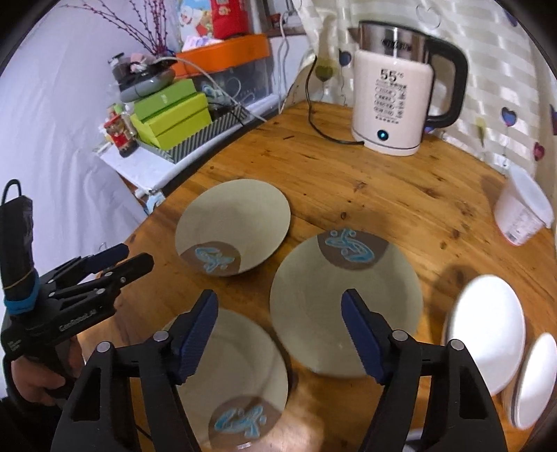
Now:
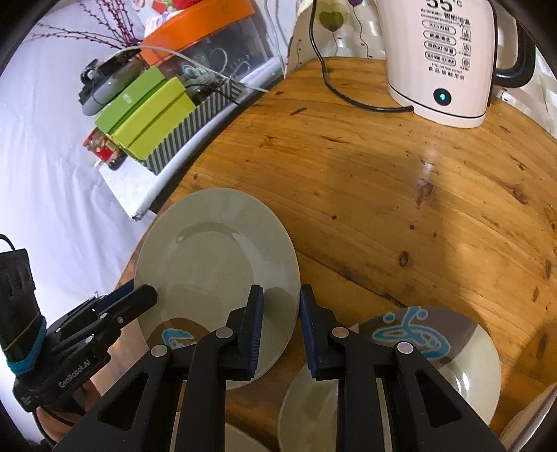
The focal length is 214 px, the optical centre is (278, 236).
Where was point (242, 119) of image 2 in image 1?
[248, 136]
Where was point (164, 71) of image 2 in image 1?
[193, 85]
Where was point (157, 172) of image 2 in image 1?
[175, 161]
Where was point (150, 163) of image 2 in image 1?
[173, 153]
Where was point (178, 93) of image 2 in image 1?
[203, 105]
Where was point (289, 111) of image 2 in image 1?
[282, 136]
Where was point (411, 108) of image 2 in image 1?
[362, 142]
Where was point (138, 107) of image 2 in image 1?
[172, 108]
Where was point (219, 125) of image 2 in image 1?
[228, 137]
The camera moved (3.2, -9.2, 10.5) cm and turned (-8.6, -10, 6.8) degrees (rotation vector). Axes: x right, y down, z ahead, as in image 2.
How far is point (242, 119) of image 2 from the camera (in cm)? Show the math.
Same point in image 1: (248, 136)
Lens distortion: too large to triangulate
Estimated depth ≈ 28.2 cm
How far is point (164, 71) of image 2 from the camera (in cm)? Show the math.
Same point in image 1: (193, 85)
Lens distortion: too large to triangulate
Estimated depth ≈ 27.6 cm
